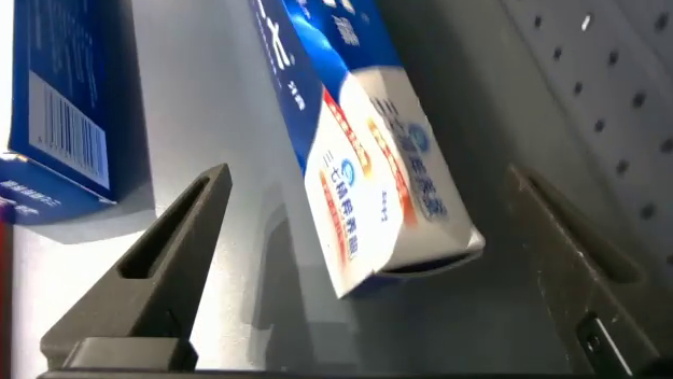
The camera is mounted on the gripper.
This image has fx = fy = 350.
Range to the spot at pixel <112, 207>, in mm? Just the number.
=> 170
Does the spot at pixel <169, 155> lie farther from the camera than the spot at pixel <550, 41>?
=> No
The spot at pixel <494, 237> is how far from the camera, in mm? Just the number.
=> 179
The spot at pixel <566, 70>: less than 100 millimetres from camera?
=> No
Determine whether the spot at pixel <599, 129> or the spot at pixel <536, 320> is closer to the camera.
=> spot at pixel <536, 320>
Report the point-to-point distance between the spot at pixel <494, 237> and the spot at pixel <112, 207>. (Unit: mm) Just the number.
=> 187
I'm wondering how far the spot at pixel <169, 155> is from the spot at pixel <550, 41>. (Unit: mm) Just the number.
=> 226
